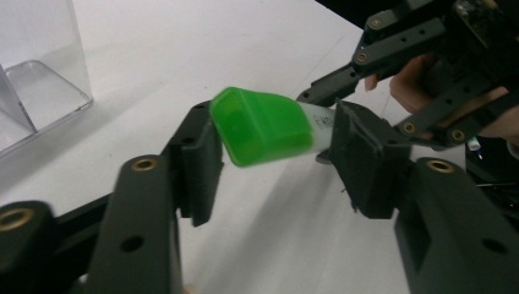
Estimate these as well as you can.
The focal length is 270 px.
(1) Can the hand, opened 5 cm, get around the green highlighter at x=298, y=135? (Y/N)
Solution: Y.
